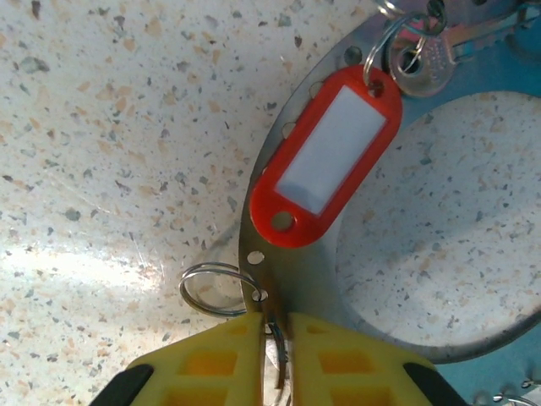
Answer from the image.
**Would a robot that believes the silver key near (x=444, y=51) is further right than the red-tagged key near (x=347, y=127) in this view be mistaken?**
No.

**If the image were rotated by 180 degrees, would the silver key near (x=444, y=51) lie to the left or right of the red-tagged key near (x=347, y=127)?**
Left.

